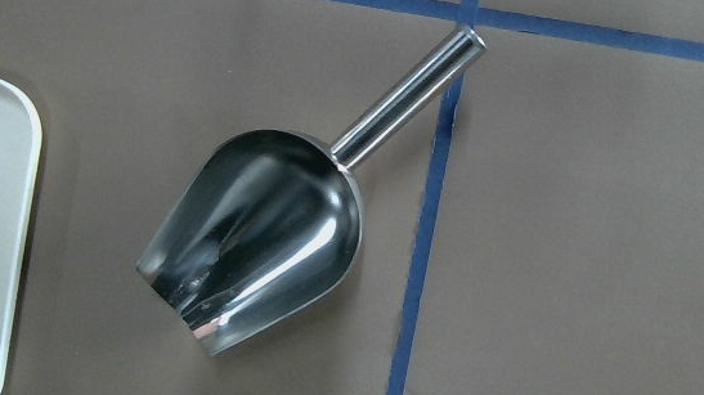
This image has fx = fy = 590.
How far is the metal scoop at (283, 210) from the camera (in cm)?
33.9
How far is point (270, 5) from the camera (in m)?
0.36
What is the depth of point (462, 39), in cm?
29.0
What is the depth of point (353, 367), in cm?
36.1
